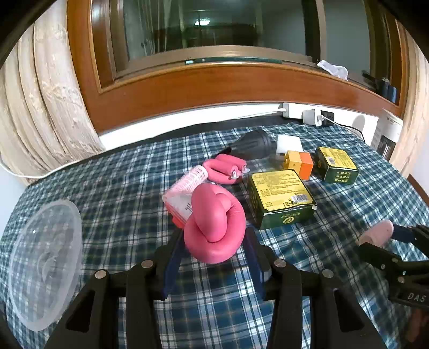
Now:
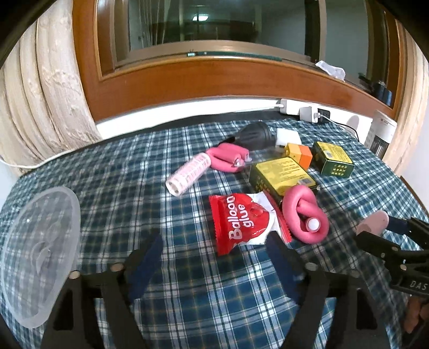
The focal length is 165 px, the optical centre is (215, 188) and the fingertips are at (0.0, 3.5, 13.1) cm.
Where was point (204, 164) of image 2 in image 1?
[201, 177]
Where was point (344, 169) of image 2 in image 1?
[348, 175]
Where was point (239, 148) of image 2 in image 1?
[236, 159]
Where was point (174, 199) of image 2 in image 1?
[170, 213]
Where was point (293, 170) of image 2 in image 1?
[290, 184]
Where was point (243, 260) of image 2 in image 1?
[235, 277]
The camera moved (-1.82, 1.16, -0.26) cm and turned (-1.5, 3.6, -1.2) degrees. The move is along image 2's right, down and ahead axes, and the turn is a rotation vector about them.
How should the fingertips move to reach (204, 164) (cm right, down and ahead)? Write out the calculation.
Match in image 1: (201, 177)
Lens distortion: small
Corrected for the turn = (201, 177) rotated by (1.5, -3.6, 1.2) degrees = (191, 172)
Parallax in x = 191 - 204 = -13 px
Pixels from centre = 191 - 215 = -24 px
Depth = (focal length * move right - pixels from centre * move ahead) / parallax = (165 * (-1.82) - (-24) * (-0.26)) / (-13) = (-300.3 - 6.24) / (-13) = -306.54 / (-13) = 23.6 cm
Right of the camera = (x - centre x) * depth / focal length = (204 - 215) * 23.6 / 165 = -1.6 cm
Down from the camera = (y - centre y) * depth / focal length = (164 - 188) * 23.6 / 165 = -3.4 cm
Offset = (right, down, depth) - fingertips = (-1.6, -3.4, 23.6) - (0.0, 3.5, 13.1) = (-1.6, -6.9, 10.5) cm
Between the fingers? no
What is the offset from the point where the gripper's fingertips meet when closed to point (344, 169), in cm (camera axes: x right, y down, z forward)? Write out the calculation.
Match in image 1: (348, 175)
Lens distortion: significant, but it mostly cancels in the depth
Corrected for the turn = (348, 175) rotated by (1.5, -3.6, 1.2) degrees = (332, 174)
Parallax in x = 332 - 344 = -12 px
Pixels from centre = 332 - 215 = 117 px
Depth = (focal length * move right - pixels from centre * move ahead) / parallax = (165 * (-1.82) - 117 * (-0.26)) / (-12) = (-300.3 - (-30.42)) / (-12) = -269.88 / (-12) = 22.5 cm
Right of the camera ≈ 22.8 cm
Down from the camera ≈ -3.4 cm
Offset = (right, down, depth) - fingertips = (22.8, -3.4, 22.5) - (0.0, 3.5, 13.1) = (22.8, -6.9, 9.4) cm
Between the fingers? no
